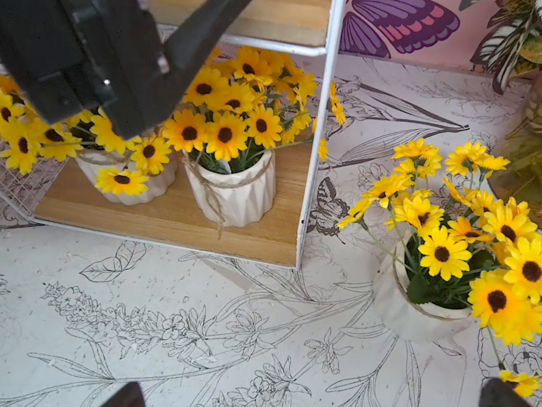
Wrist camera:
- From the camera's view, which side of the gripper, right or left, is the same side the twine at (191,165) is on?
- Left
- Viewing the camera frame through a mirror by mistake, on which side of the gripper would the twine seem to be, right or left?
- Right
